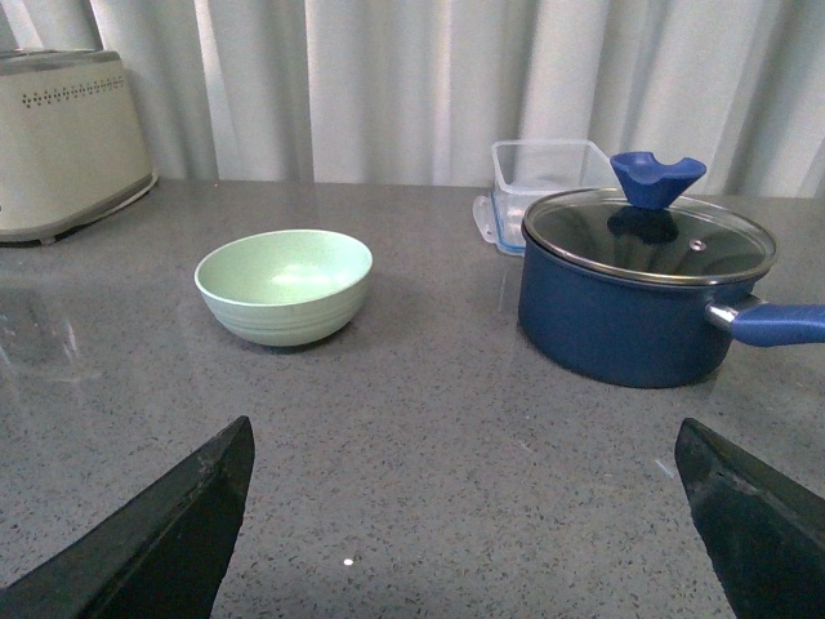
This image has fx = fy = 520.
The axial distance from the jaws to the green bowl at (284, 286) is 32.6 cm.
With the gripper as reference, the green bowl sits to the left.
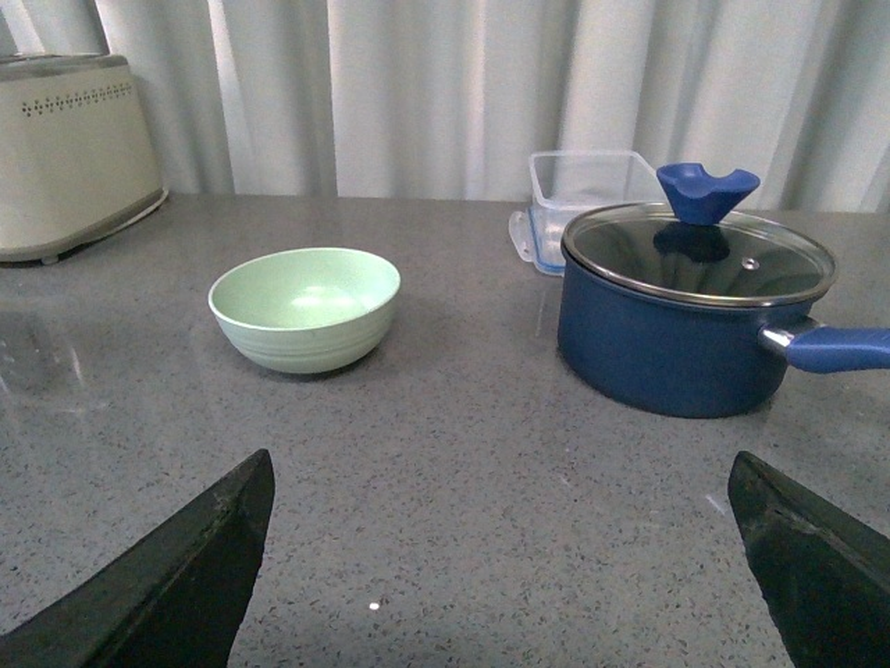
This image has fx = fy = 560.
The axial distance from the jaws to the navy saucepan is 20.4 cm.
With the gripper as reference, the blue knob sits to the right.
